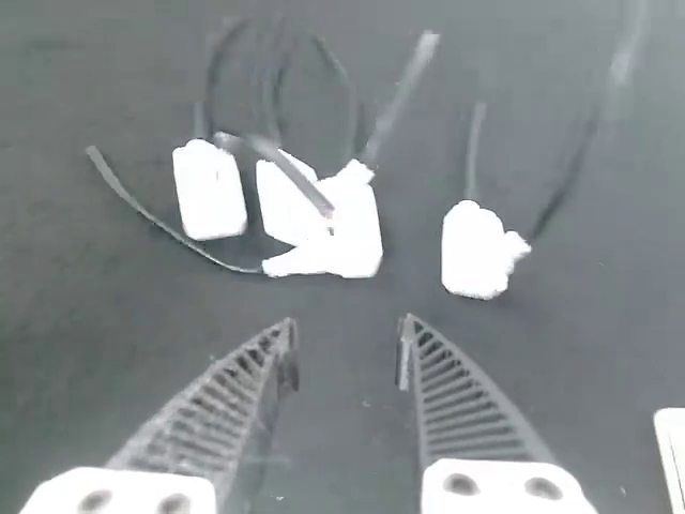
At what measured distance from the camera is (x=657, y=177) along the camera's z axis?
1.046 ft

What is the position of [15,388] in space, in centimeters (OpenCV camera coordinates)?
(-14.1, 6.1, 21.4)

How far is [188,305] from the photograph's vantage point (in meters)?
0.239

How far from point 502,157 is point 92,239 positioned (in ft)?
0.781

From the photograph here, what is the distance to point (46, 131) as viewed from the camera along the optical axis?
0.257m

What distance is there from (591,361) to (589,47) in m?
0.225

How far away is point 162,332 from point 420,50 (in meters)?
0.236

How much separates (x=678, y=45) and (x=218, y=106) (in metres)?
0.345

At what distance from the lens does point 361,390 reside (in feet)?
0.785

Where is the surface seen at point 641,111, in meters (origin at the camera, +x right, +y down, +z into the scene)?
(0.210, -0.095, 0.336)

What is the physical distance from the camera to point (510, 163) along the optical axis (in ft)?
0.993

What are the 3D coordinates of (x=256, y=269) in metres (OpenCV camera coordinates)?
(-0.042, 0.010, 0.251)

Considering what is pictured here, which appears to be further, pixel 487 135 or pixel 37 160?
pixel 487 135

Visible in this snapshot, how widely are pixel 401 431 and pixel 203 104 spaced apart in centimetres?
20.7

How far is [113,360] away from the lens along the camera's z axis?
225mm

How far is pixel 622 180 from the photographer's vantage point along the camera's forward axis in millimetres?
313

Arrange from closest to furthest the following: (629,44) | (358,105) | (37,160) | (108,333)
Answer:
1. (108,333)
2. (37,160)
3. (358,105)
4. (629,44)

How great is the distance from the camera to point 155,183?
0.258 metres

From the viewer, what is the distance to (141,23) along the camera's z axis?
0.952ft

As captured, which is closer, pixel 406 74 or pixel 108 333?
pixel 108 333

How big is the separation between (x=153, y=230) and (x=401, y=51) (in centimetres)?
19.4

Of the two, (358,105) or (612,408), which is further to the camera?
(358,105)

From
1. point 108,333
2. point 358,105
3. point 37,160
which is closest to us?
point 108,333
